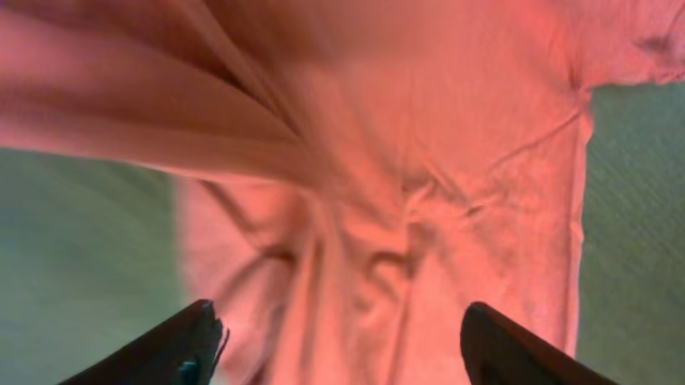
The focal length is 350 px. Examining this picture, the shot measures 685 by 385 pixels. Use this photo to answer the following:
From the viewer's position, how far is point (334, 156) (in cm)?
20.1

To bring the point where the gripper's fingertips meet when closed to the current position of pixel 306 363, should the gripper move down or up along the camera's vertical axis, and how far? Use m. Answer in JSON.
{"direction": "down", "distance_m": 0.064}

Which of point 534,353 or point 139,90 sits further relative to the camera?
point 139,90

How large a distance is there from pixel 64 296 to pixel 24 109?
92 millimetres

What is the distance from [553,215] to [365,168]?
139mm

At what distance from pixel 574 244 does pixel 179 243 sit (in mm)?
257

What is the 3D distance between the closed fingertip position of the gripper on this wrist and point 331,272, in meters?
0.11

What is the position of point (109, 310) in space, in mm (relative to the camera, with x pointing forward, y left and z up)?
(177, 118, -61)

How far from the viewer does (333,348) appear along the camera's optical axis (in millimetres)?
203

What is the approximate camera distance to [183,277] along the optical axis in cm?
18.3

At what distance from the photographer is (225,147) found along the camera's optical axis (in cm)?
17.6

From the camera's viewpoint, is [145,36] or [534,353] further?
[145,36]

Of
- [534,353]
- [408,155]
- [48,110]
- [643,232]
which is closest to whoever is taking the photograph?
[534,353]

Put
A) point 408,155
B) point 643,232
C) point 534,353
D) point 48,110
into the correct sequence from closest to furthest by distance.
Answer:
point 534,353 → point 48,110 → point 408,155 → point 643,232

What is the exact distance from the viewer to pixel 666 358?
0.883ft

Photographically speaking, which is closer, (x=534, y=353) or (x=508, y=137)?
(x=534, y=353)

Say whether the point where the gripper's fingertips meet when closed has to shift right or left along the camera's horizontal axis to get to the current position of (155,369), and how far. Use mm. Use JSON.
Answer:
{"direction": "left", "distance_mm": 34}

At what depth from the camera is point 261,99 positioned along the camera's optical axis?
0.19 metres

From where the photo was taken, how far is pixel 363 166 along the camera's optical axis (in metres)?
0.20

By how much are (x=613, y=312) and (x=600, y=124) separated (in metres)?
0.14

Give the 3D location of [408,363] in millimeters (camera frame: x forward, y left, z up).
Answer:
(216, -43, -107)

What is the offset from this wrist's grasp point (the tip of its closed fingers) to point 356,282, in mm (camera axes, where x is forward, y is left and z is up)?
(111, -11, -19)

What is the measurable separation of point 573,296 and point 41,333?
0.32m

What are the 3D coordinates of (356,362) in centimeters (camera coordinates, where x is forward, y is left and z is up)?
(20.8, -1.0, -10.2)

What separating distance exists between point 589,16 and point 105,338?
1.177 ft

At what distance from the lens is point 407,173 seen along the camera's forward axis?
0.693 ft

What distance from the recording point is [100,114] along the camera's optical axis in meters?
0.16
